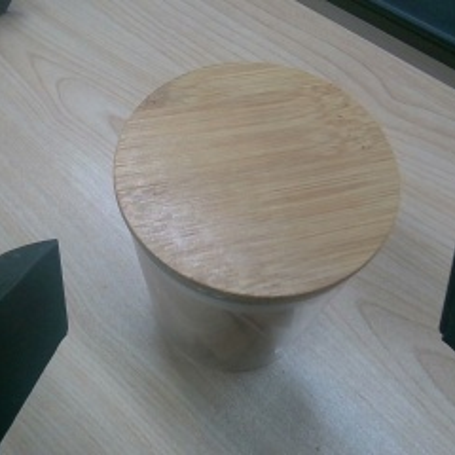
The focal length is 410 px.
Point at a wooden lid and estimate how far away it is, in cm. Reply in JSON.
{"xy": [258, 182], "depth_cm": 9.5}
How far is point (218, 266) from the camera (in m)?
0.085
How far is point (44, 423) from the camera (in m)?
0.149
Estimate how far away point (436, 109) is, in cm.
23.0
